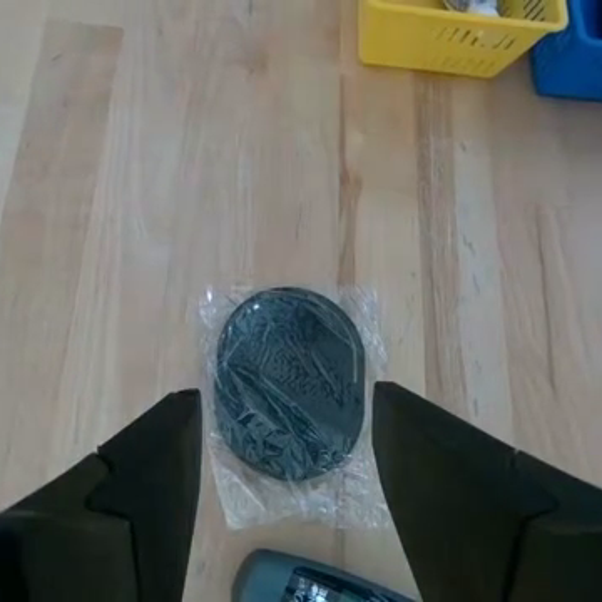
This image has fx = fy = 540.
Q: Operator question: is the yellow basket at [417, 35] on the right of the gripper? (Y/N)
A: Y
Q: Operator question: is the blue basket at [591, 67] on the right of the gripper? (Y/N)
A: Y
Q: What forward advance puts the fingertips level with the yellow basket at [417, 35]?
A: Close to 24.5cm.
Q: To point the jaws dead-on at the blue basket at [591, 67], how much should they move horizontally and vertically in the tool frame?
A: You'd move 19.6cm to the right and 8.0cm up.
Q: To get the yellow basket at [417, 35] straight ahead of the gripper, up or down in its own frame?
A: Go up.
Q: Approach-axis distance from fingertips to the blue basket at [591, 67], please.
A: 24.3cm from the fingertips.
